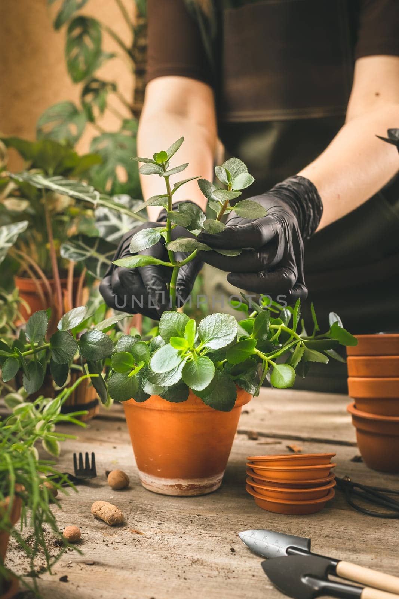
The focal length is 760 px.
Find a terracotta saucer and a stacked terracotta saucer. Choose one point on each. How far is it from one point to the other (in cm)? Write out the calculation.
Terracotta saucer: pixel (292, 459), depth ≈ 79.6 cm
Stacked terracotta saucer: pixel (291, 482), depth ≈ 79.3 cm
Gap in the image plane ≈ 2.3 cm
Depth gap = 79.6 - 79.3 = 0.3 cm
Distance = sqrt(gap in the image plane^2 + depth gap^2) = sqrt(2.3^2 + 0.3^2) = 2.3 cm
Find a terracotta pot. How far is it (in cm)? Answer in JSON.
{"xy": [181, 443], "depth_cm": 83.6}
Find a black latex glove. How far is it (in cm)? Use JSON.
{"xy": [269, 241], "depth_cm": 88.9}
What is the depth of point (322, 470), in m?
0.80
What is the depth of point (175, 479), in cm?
85.3
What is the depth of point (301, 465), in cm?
79.9
